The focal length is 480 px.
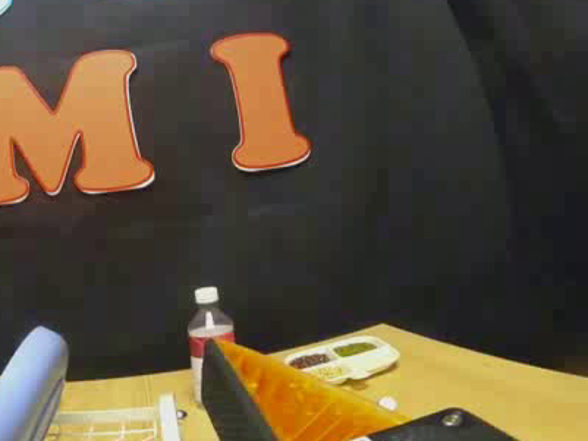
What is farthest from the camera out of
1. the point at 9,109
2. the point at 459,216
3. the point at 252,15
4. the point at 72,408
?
the point at 459,216

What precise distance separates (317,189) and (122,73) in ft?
1.492

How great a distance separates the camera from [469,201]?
1.030 m

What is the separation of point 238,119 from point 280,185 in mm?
163

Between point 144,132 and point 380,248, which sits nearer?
point 144,132

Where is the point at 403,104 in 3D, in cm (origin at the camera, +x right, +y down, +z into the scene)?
(25.1, -26.1, 99.5)

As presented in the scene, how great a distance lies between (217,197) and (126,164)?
0.181 m

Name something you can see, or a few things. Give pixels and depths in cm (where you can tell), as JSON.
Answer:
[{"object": "small bottle", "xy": [208, 330]}, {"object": "pale blue plate", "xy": [12, 418], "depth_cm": 23.5}, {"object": "white divided dish", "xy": [345, 358], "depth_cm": 70.3}]

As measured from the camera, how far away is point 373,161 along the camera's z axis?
0.972 m

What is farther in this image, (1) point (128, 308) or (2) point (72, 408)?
(1) point (128, 308)

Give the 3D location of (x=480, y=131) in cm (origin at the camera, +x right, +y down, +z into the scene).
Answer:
(45.3, -20.2, 104.5)

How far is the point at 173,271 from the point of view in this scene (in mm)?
846

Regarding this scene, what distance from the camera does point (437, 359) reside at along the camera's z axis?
0.663 metres

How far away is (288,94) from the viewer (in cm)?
92.6

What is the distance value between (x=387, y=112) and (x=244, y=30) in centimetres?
35.5

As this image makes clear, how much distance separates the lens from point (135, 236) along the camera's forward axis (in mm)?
827

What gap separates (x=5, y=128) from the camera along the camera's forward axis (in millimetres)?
759

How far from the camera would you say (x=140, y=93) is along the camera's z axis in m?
0.839
